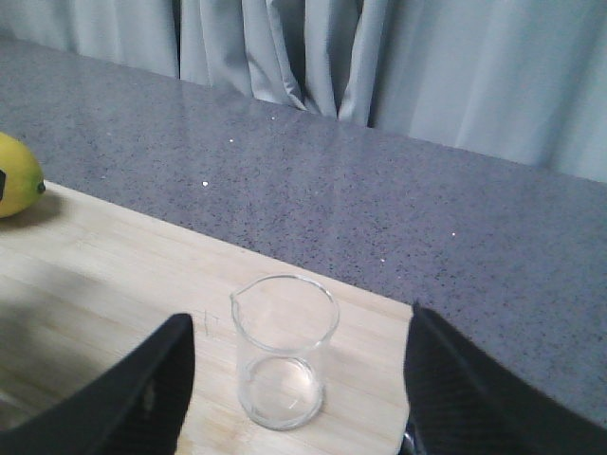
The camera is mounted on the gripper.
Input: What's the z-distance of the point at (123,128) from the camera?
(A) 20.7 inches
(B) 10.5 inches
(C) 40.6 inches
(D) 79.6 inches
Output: (A)
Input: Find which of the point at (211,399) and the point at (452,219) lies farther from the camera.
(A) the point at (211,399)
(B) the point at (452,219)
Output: (B)
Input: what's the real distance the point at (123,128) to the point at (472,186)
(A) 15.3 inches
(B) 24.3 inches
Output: (A)
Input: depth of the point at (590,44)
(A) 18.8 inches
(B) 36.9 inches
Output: (A)
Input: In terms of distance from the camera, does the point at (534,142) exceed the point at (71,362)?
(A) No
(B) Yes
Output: (B)
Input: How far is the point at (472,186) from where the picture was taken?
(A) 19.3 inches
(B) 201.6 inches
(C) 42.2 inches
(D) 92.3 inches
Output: (A)
